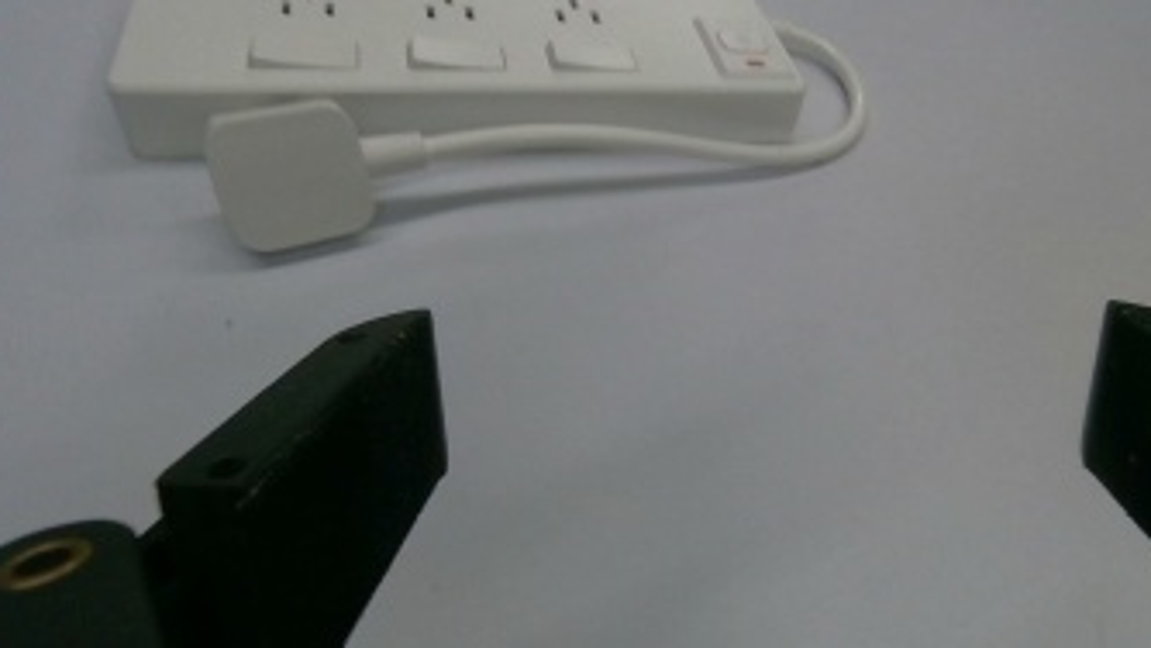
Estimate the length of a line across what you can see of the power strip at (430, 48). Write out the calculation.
Real span ≈ 21.0 cm
Edges: (118, 48), (783, 48)
Span in pixels = 783 - 118 = 665 px
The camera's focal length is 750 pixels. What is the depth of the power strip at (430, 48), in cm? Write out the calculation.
Depth = focal length · real span / span in pixels = 750 · 21.0 / 665 = 23.7 cm
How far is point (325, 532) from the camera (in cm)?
7.1
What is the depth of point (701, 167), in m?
0.266
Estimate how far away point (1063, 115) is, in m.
0.342
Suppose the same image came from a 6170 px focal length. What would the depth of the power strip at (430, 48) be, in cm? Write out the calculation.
Depth = focal length · real span / span in pixels = 6170 · 21.0 / 665 = 194.8 cm
